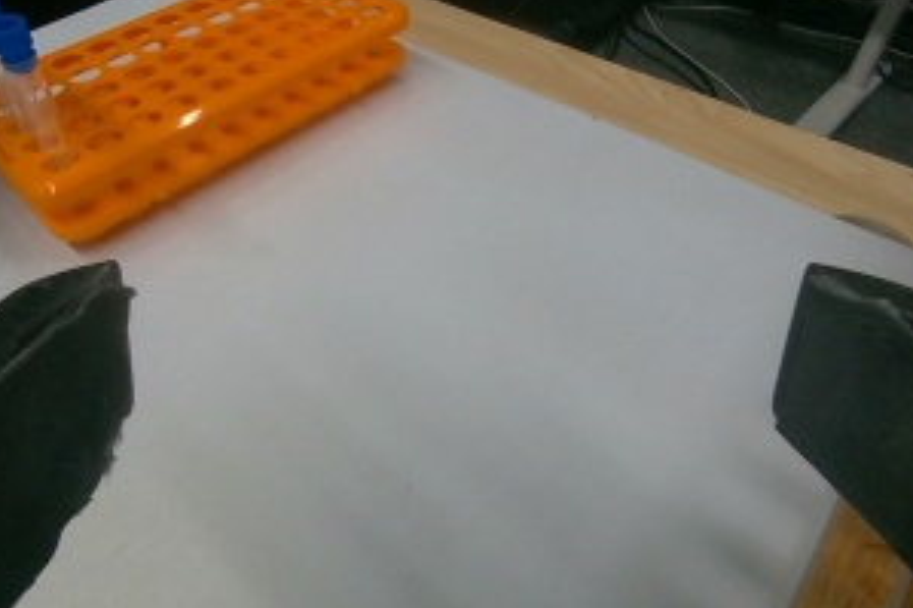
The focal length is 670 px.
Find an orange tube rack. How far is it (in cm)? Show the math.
Position in the image: (193, 84)
Edge pixels: (2, 175), (405, 8)
Apparent size = √((405 − 2)² + (175 − 8)²) = 436 px
Actual size ≈ 24.2 cm
Distance = focal length × actual size ÷ apparent size = 670 × 24.2 ÷ 436 = 37.2 cm
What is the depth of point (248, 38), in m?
0.390
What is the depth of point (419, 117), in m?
0.404
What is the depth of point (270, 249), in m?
0.330
